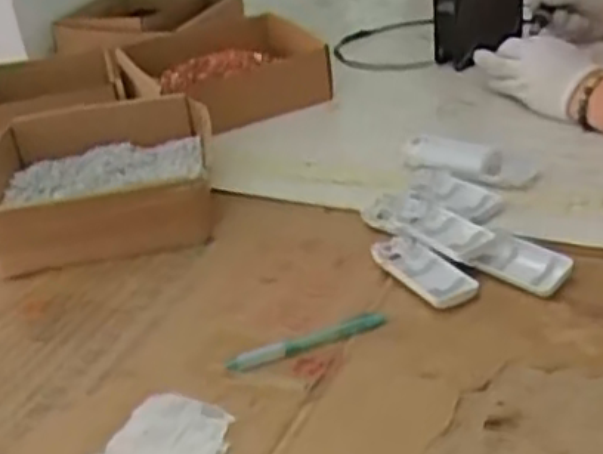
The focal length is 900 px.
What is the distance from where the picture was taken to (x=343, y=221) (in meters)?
0.815

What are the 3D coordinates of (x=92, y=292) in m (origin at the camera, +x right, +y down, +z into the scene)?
(-0.176, 0.055, 0.760)

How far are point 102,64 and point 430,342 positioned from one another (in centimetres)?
60.7

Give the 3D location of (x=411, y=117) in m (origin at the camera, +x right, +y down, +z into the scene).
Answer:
(0.120, -0.119, 0.976)

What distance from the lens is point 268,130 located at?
0.940 metres

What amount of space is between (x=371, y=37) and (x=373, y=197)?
33.3cm

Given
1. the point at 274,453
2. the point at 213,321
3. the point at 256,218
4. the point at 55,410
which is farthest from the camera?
the point at 256,218

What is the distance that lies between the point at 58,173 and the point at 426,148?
371 mm

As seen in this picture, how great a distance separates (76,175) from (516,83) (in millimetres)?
459

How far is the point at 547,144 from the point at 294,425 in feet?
1.390

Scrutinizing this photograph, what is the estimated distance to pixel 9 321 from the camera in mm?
740

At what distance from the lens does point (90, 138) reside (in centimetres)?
94.3

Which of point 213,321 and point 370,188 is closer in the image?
point 213,321

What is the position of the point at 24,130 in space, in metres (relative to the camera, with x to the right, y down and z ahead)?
(-0.283, -0.098, 0.923)

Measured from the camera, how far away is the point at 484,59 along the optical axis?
0.973 meters

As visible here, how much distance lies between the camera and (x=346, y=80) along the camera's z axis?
104.5 cm

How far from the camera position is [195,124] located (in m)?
0.939

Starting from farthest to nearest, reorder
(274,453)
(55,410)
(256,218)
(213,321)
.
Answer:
1. (256,218)
2. (213,321)
3. (55,410)
4. (274,453)

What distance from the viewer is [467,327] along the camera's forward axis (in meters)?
0.683

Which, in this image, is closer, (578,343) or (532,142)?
(578,343)

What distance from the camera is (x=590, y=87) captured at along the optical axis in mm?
885

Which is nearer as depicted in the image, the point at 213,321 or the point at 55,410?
the point at 55,410

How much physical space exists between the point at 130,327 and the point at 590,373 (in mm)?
349
